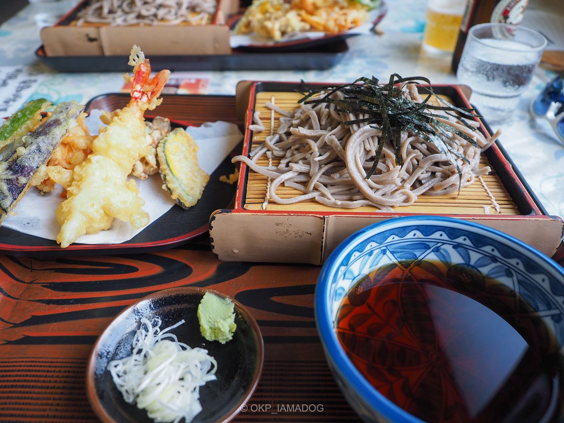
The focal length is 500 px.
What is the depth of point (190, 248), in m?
0.321
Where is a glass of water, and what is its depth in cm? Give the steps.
Location: (499, 67)
Edge pixels: (485, 119), (511, 25)
Apparent size = sqrt((511 - 485)^2 + (119 - 25)^2) = 98 px
Real size: about 8.8 cm
Depth = focal length * real size / apparent size = 500 * 8.8 / 98 = 44.9 cm
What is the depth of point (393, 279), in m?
0.272
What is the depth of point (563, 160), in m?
0.419
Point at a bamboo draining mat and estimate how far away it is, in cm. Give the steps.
Location: (420, 206)
Edge pixels: (251, 147), (518, 213)
Apparent size = sqrt((518 - 251)^2 + (213 - 147)^2) = 275 px
Real size: about 17.2 cm
Depth = focal length * real size / apparent size = 500 * 17.2 / 275 = 31.3 cm
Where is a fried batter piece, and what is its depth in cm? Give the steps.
Location: (113, 164)
Edge pixels: (64, 247), (149, 62)
Apparent size = sqrt((149 - 64)^2 + (247 - 62)^2) = 204 px
Real size: about 12.9 cm
Depth = focal length * real size / apparent size = 500 * 12.9 / 204 = 31.6 cm
